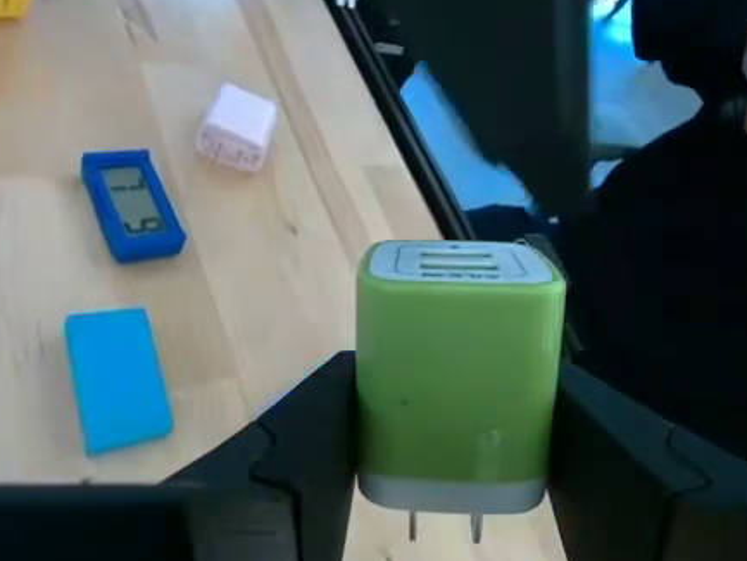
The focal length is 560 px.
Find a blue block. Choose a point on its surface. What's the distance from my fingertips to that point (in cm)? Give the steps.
Where the fingertips would meet: pixel (443, 377), depth: about 11.0 cm
Blue block: pixel (123, 404), depth: about 24.2 cm
Ahead = object depth - fingertip depth = 24.2 - 11.0 = 13.2 cm
Right of the fingertips: about -12.7 cm
Down from the fingertips: about 3.5 cm
Straight-line distance = sqrt(ahead^2 + right^2 + down^2) = sqrt(13.2^2 + (-12.7)^2 + 3.5^2) = 18.6 cm
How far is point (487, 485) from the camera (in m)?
0.090
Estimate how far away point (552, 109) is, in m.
0.086
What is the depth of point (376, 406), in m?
0.090
